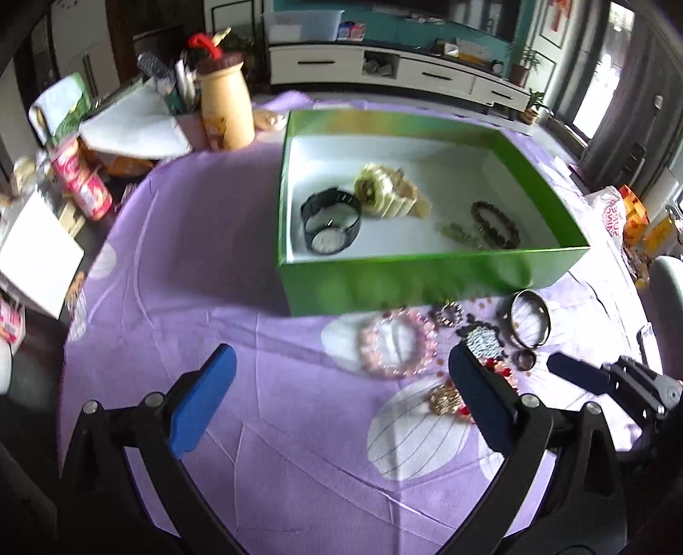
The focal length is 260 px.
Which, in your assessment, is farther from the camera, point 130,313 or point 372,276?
point 130,313

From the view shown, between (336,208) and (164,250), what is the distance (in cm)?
18.1

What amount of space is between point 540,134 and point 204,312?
9.179 feet

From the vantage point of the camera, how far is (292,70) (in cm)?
131.3

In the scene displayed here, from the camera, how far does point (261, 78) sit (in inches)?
54.28

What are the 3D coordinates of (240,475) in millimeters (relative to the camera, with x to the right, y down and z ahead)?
(-68, 138, 127)

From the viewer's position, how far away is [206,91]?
9.58 inches

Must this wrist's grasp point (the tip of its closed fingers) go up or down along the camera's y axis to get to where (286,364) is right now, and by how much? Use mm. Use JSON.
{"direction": "down", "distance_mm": 32}

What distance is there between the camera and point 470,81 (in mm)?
1371

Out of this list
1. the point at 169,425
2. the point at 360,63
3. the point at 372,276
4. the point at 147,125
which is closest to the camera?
the point at 169,425

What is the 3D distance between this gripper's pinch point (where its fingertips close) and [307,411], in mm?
70

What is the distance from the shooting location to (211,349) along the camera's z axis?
0.573 feet

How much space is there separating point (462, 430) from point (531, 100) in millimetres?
2721

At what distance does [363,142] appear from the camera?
0.942 feet

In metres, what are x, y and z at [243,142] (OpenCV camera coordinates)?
(-0.138, -0.180, 0.320)

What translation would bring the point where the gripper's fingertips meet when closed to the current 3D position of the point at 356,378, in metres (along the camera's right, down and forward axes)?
(0.011, 0.040, 0.043)

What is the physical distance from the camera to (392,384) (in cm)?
17.2

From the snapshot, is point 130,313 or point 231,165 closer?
point 130,313

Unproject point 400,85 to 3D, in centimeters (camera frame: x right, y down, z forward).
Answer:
(40.9, -127.9, 145.4)

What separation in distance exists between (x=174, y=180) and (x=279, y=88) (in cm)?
162.1

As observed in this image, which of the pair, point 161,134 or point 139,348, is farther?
point 161,134

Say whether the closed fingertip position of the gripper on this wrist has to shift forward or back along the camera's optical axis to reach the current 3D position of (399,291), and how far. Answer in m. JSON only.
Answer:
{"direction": "forward", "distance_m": 0.046}

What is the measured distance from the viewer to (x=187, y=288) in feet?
0.66

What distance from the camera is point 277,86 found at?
142.1 centimetres

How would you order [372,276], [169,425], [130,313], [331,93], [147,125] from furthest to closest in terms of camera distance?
[331,93] > [147,125] > [130,313] > [372,276] > [169,425]

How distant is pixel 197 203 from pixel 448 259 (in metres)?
0.26

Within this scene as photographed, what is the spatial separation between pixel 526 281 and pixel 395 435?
174mm
